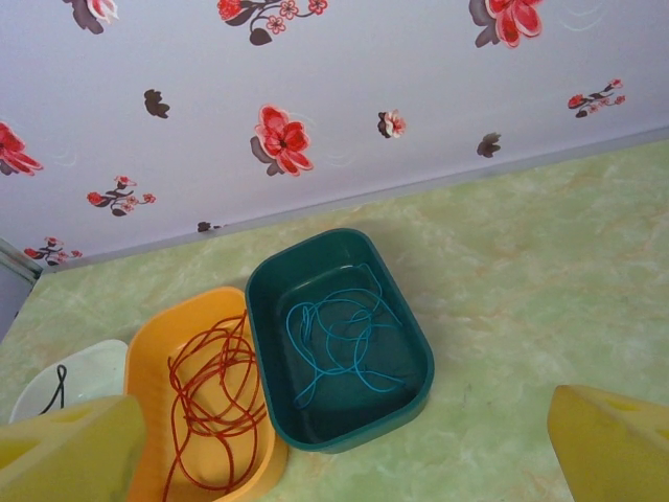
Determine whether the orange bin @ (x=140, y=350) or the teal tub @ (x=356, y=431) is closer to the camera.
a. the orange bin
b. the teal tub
b
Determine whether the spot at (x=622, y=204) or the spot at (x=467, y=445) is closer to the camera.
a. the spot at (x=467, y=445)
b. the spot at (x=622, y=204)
a
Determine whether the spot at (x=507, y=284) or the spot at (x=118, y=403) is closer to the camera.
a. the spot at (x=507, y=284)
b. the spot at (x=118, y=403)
b
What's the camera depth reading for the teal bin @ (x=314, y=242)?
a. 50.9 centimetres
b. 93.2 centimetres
a
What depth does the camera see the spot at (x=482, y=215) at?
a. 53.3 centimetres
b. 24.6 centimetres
a
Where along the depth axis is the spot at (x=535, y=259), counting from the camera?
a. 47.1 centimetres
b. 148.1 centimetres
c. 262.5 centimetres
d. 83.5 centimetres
a
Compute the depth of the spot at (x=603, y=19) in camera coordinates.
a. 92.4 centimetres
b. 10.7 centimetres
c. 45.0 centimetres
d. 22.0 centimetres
c
